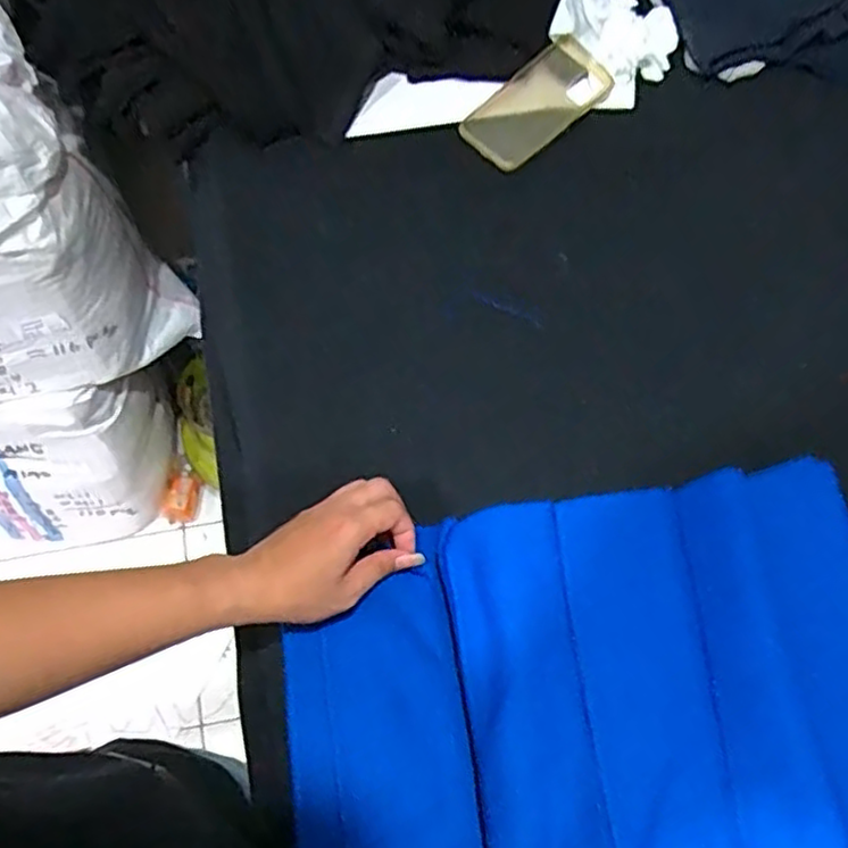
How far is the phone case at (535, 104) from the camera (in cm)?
78.1
